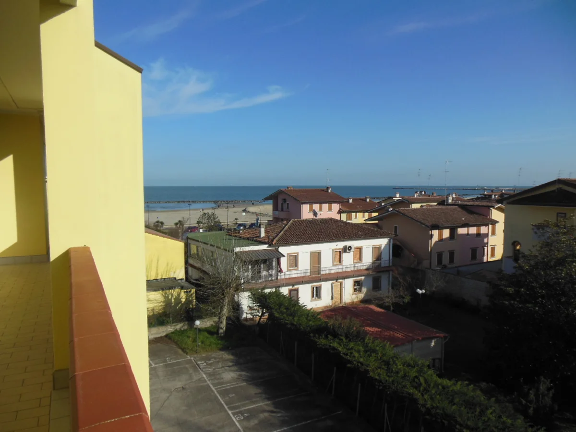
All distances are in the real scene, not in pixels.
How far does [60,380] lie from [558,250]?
543 inches

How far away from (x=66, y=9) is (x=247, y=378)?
13.4 m

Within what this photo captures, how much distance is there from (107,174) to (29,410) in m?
2.03

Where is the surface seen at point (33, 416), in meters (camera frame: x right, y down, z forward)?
(-1.59, 1.25, 2.47)

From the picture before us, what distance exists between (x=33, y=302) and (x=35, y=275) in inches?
61.6

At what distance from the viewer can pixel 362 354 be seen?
11734 millimetres

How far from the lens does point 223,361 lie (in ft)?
51.0

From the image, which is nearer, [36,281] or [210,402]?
[36,281]

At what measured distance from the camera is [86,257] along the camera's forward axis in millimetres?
2748

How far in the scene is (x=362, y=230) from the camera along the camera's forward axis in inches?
998

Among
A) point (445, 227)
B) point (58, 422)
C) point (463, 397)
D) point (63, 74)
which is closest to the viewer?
point (58, 422)

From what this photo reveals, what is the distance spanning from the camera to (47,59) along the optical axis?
2.80 m

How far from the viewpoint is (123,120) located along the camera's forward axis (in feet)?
13.3

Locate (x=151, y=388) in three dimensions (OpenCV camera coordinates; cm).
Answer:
(-459, 580, 1328)

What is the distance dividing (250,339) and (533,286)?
11.3 m

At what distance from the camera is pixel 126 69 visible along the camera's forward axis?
4.14 meters

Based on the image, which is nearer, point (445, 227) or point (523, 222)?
point (523, 222)

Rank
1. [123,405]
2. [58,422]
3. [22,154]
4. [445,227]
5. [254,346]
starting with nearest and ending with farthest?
[123,405], [58,422], [22,154], [254,346], [445,227]

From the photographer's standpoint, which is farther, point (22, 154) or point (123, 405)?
point (22, 154)

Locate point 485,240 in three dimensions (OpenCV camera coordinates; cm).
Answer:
(1538, 193, 3077)

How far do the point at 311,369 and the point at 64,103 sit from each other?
520 inches

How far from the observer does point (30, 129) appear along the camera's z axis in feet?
22.1

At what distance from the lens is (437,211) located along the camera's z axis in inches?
1172
